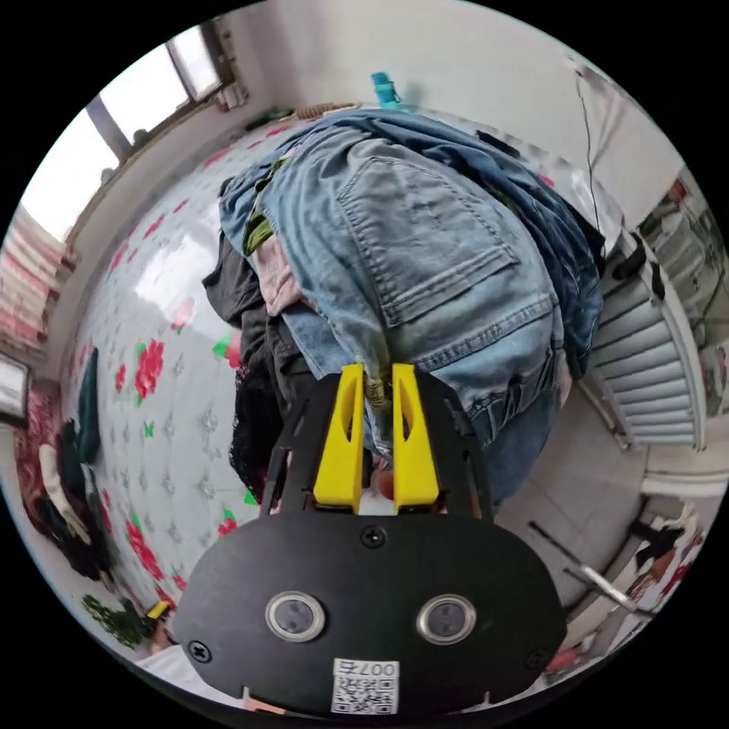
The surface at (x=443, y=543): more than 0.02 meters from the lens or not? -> yes
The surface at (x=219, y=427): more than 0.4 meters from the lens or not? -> no
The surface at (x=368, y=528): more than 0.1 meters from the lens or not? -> no
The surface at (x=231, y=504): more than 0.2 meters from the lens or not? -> yes
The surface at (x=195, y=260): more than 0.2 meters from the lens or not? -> yes
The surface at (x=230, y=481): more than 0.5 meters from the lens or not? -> no
